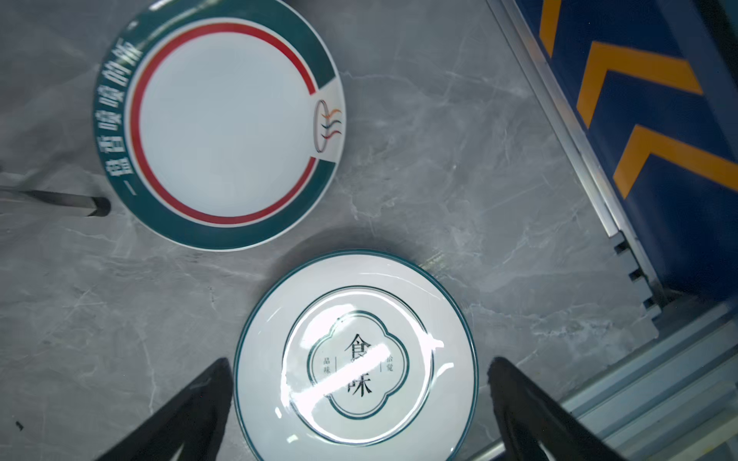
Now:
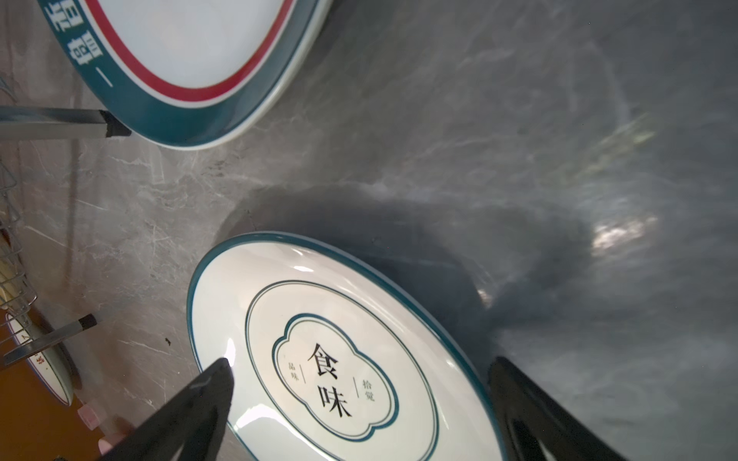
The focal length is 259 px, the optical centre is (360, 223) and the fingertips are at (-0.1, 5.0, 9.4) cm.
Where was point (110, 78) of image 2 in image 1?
[134, 189]
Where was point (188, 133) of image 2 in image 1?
[199, 239]
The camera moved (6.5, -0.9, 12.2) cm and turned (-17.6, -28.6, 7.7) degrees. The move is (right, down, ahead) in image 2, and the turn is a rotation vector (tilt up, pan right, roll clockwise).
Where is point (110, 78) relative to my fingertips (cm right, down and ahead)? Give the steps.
In image 1: (134, 189)
Lens distortion: small
Without the rotation = (134, 189) rotated by (17.6, 28.6, -7.7) degrees = (289, 139)
Shift in x = 289 - 110 = 179 px
Pixels from centre = 289 - 360 = -71 px
Depth = (focal length × move right - pixels from centre × move ahead) / shift = (259 × 6.5 - (-71) × 12.2) / 179 = (1683.5 - (-866.2)) / 179 = 2549.7 / 179 = 14.2 cm
Right of the camera ≈ -13.7 cm
Down from the camera ≈ -7.5 cm
From the fingertips = (right, down, depth) - fingertips = (-13.7, -7.5, 14.2) - (-0.1, 5.0, 9.4) = (-13.6, -12.5, 4.8) cm
Between the fingers? no
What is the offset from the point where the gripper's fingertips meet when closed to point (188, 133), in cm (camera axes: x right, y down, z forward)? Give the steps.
In image 1: (199, 239)
Lens distortion: small
Without the rotation = (199, 239) rotated by (17.6, 28.6, -7.7) degrees = (342, 171)
Shift in x = 342 - 188 = 154 px
Pixels from centre = 342 - 360 = -18 px
Depth = (focal length × move right - pixels from centre × move ahead) / shift = (259 × 6.5 - (-18) × 12.2) / 154 = (1683.5 - (-219.6)) / 154 = 1903.1 / 154 = 12.4 cm
Right of the camera ≈ -8.3 cm
Down from the camera ≈ -4.0 cm
From the fingertips = (right, down, depth) - fingertips = (-8.3, -4.0, 12.4) - (-0.1, 5.0, 9.4) = (-8.2, -9.0, 3.0) cm
Between the fingers? no
